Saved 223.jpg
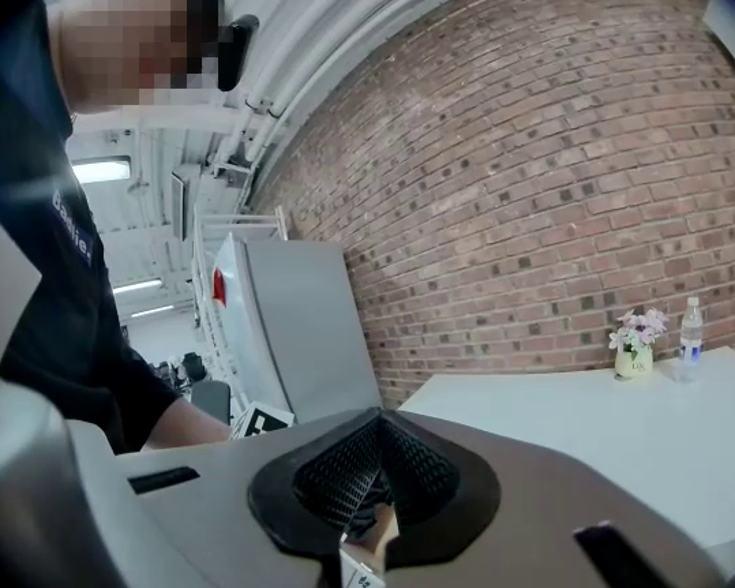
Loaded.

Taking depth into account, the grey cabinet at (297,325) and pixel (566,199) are 105.9 cm apart.
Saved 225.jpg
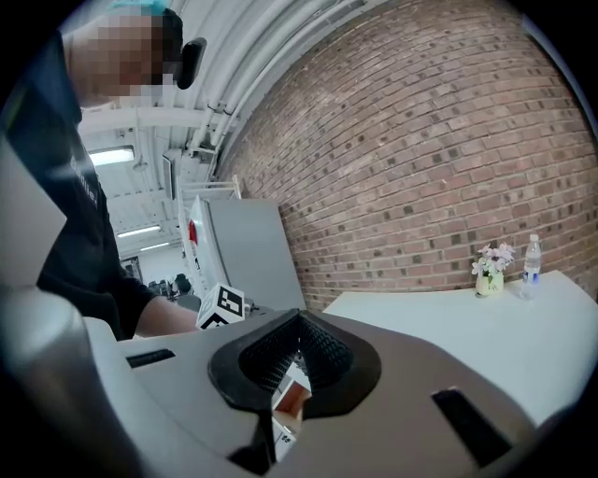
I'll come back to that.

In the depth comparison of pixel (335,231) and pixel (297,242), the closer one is pixel (335,231).
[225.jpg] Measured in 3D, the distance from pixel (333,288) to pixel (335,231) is 39.5 cm.
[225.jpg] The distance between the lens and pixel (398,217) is 57.9 cm.
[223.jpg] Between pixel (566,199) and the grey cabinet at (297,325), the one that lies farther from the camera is the grey cabinet at (297,325).
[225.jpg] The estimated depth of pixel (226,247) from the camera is 70.8 cm.
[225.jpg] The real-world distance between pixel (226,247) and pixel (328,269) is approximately 63.2 cm.
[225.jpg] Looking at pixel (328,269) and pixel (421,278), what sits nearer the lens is pixel (421,278).
